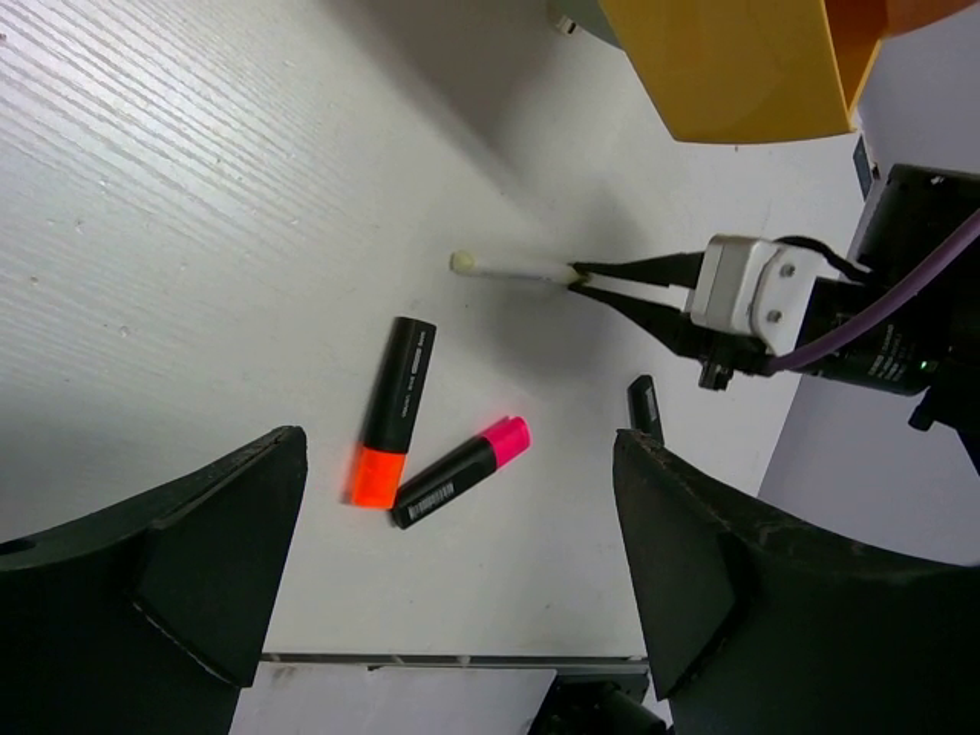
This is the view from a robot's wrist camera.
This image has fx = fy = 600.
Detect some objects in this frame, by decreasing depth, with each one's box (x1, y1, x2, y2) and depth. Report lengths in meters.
small black object: [628, 375, 665, 444]; 0.514 m
small black object: [390, 436, 498, 530]; 0.374 m
orange and black highlighter: [351, 317, 436, 510]; 0.322 m
small black object: [363, 317, 436, 455]; 0.322 m
yellow plastic container: [600, 0, 887, 144]; 0.242 m

